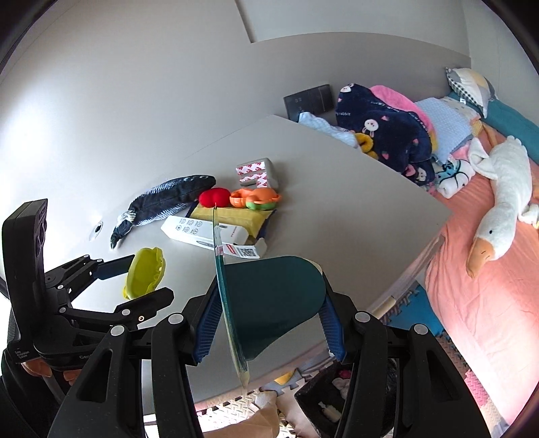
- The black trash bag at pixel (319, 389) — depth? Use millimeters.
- ~556 mm.
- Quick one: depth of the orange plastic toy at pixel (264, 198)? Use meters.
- ~0.26 m.
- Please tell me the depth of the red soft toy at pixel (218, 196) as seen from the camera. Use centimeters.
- ~29 cm.
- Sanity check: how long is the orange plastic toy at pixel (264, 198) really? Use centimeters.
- ~7 cm.
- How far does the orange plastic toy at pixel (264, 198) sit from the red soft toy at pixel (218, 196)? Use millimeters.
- ~76 mm.
